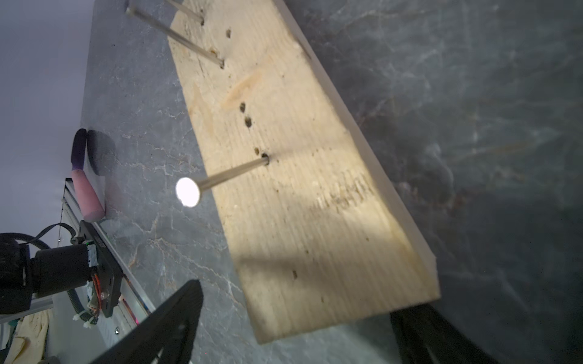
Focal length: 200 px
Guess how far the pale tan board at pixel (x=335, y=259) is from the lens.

83 millimetres

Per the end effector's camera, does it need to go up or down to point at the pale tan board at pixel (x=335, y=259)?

up

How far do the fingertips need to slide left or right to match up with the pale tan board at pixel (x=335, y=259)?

16 millimetres to the right

